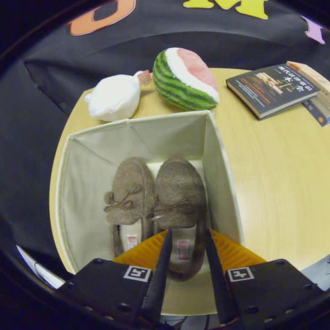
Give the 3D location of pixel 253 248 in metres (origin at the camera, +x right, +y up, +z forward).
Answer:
(0.166, -0.192, 0.207)

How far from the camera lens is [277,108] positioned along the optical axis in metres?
0.266

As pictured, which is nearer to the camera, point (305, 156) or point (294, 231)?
point (294, 231)

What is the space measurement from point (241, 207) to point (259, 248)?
113mm

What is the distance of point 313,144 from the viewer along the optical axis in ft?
0.831

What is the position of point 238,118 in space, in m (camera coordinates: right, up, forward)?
(0.183, 0.141, 0.326)

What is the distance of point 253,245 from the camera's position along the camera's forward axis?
0.687 ft

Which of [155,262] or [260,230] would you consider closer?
[155,262]

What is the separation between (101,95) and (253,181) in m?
0.412

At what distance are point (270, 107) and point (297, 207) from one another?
28.4 centimetres

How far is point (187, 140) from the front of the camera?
20.4 cm

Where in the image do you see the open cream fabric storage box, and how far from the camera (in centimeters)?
(80, 183), 19.6 centimeters

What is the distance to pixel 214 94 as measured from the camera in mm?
266

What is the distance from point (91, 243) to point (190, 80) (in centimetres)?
38.4

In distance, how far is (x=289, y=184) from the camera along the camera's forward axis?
9.28 inches

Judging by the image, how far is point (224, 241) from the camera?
0.354 feet

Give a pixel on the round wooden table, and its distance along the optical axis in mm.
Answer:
(291, 183), 235 mm

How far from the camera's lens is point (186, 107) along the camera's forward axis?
300 millimetres

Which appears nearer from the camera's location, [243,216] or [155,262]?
[155,262]
